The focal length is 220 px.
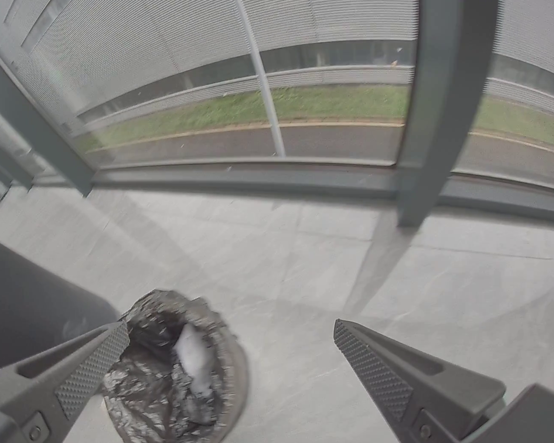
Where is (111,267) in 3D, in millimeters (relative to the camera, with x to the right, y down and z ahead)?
(-550, 164, 601)

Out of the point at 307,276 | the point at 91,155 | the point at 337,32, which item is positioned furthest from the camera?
the point at 91,155

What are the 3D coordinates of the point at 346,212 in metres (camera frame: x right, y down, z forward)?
(0.174, -0.021, 0.557)

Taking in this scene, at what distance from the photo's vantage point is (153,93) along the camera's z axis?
0.499 metres

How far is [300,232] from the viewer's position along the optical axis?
55.4 centimetres

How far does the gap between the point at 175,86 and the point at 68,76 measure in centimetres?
43.0

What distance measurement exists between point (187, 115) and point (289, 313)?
588 millimetres

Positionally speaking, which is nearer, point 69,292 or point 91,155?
point 69,292

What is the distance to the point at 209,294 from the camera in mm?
522

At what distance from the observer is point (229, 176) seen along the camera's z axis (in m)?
0.648

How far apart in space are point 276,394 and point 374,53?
68.8 centimetres

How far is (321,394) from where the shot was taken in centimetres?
38.5

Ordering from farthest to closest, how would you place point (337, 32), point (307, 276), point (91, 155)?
point (91, 155)
point (307, 276)
point (337, 32)

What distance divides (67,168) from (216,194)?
2.582ft

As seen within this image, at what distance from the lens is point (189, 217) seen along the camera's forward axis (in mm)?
641

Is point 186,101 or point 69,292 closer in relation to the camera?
point 69,292

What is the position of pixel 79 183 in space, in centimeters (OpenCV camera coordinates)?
(-94.7, -18.3, 78.9)

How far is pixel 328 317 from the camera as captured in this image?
455 mm

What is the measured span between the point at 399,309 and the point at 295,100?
50.3 centimetres

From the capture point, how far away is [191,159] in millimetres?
706

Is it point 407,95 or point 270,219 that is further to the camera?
point 270,219

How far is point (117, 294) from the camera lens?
54.7 centimetres

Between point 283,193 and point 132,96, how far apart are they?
54.4 centimetres
